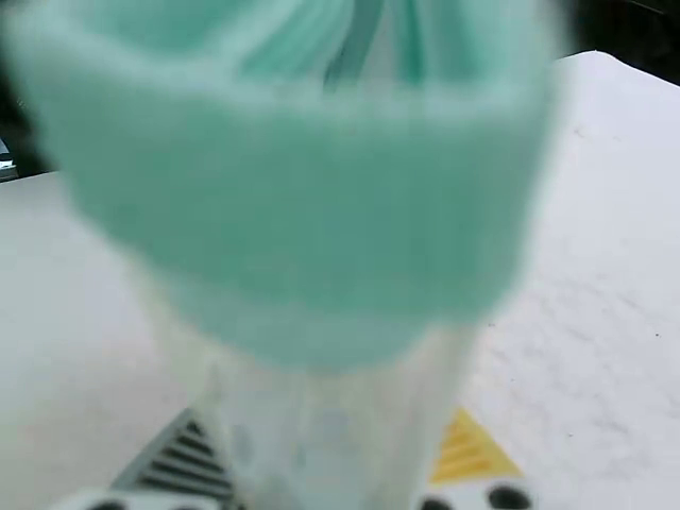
nearer to lens (the spot at pixel (546, 394) / the spot at pixel (572, 252)): the spot at pixel (546, 394)
the spot at pixel (105, 410) range from camera: 0.274 meters
the spot at pixel (119, 281) depth (from camera): 0.359 meters
sensor-to-spot at pixel (619, 444) distance: 0.256 meters
depth to the spot at pixel (634, 326): 0.319 meters
estimated depth of the spot at pixel (633, 277): 0.356 meters
